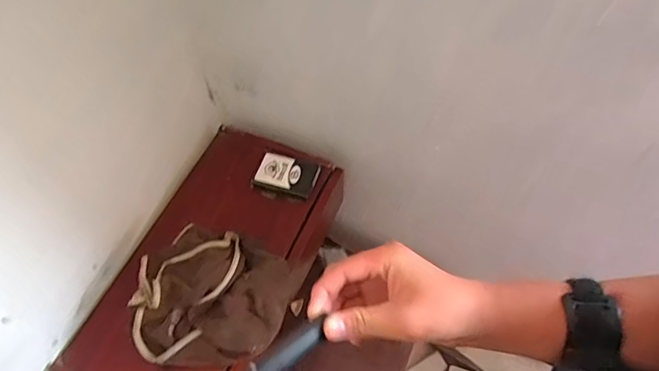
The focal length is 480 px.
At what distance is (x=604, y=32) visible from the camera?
452 millimetres

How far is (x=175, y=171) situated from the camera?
0.710 meters

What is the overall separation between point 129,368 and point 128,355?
18 millimetres

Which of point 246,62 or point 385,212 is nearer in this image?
point 246,62

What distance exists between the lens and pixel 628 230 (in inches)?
26.59

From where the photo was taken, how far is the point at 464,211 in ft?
2.563

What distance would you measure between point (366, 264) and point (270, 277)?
0.266 metres

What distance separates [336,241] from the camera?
3.184 ft

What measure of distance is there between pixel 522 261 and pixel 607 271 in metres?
0.125

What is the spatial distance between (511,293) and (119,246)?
522 millimetres

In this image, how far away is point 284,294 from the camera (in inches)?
24.35

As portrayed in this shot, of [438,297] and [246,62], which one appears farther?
[246,62]

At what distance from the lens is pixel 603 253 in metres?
0.728

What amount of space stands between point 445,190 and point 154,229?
0.445 metres

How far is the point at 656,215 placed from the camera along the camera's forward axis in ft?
2.087

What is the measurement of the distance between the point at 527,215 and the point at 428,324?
0.443 m

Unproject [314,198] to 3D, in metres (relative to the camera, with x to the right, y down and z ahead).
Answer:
(-0.023, 0.020, 0.711)

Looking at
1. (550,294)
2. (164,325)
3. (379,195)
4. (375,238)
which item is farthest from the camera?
(375,238)

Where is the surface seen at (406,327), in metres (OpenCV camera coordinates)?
(0.057, 0.105, 0.357)

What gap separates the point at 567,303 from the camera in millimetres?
356

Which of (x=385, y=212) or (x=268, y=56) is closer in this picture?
(x=268, y=56)

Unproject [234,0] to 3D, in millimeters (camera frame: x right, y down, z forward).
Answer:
(-119, -231, 603)

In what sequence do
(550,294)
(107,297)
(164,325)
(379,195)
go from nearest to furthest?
(550,294) < (164,325) < (107,297) < (379,195)
